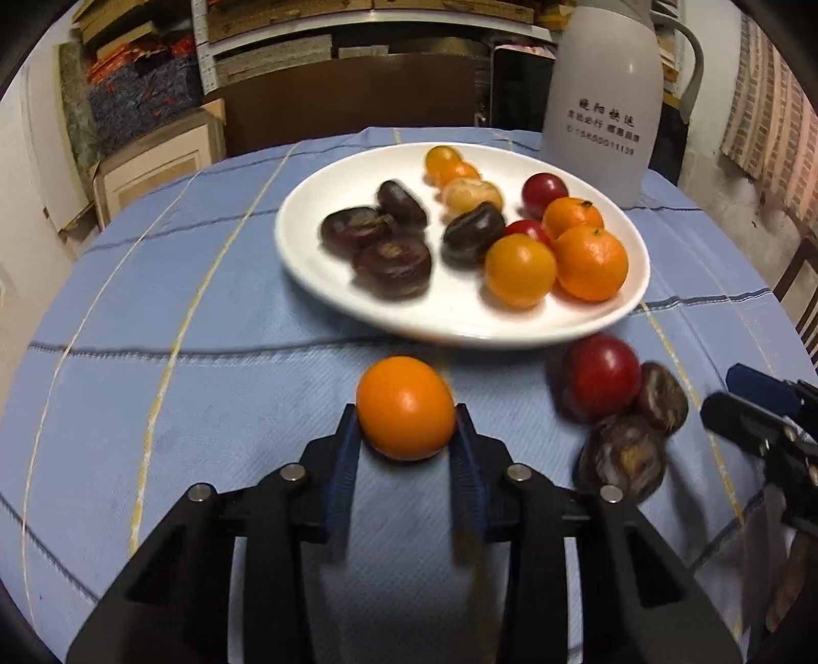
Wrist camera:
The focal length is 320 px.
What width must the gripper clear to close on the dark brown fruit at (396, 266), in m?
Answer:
0.040 m
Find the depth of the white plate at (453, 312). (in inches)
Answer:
6.4 in
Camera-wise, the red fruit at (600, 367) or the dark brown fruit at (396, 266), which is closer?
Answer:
the red fruit
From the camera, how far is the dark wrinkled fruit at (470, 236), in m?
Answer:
0.163 m
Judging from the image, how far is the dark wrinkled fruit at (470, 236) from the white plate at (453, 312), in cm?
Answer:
4.3 cm
